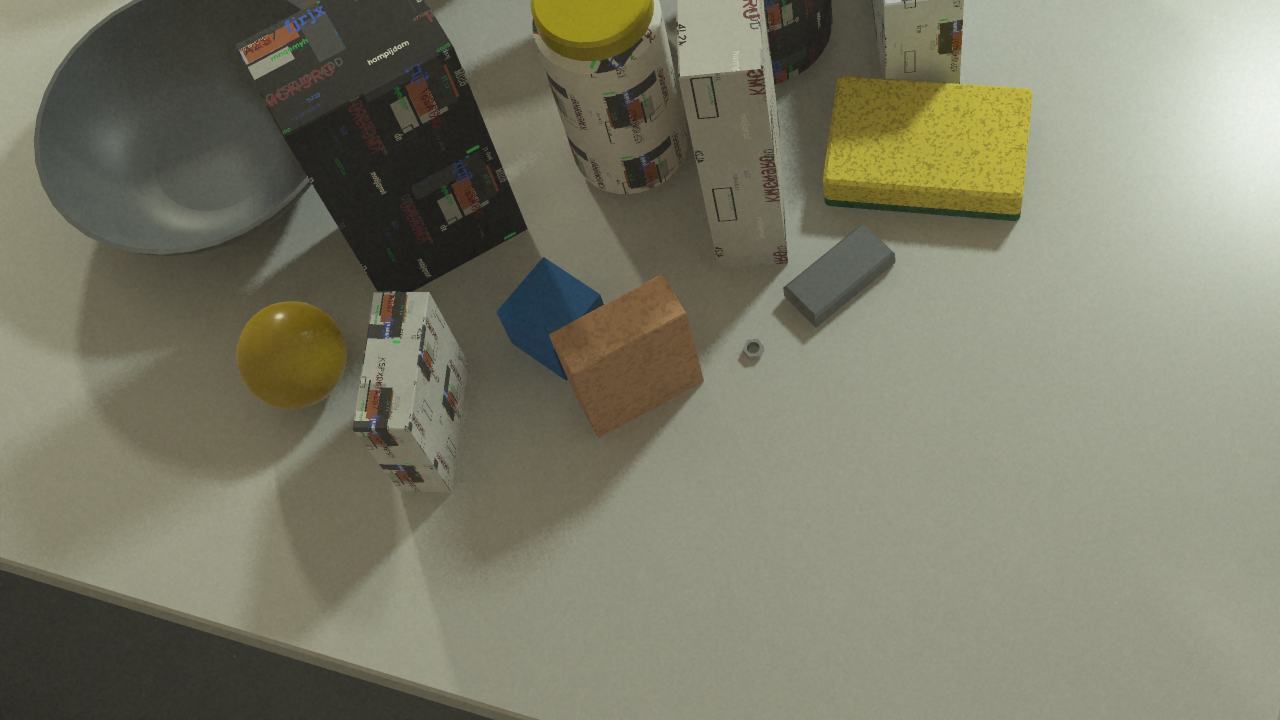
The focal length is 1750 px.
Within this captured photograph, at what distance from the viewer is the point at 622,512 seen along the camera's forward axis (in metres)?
0.887

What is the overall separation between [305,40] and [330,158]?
56 millimetres

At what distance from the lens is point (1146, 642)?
0.825 meters

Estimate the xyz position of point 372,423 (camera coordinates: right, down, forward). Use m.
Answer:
(-0.127, 0.030, 0.830)

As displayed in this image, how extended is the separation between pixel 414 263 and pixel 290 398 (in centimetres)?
9.9

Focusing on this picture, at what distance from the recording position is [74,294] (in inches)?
38.82

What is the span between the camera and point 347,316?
956 millimetres

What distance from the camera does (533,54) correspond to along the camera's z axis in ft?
3.315

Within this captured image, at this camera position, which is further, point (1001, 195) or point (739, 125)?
point (1001, 195)

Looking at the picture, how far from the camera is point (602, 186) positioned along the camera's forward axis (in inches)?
37.65

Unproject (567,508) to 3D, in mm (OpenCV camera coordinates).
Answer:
(-37, 76, 892)

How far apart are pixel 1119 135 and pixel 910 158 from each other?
0.384ft

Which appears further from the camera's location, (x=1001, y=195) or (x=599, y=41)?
(x=1001, y=195)

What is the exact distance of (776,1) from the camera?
2.971 ft

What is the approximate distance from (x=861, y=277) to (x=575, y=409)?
0.537 ft

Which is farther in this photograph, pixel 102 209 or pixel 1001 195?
pixel 102 209

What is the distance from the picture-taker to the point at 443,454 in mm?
886
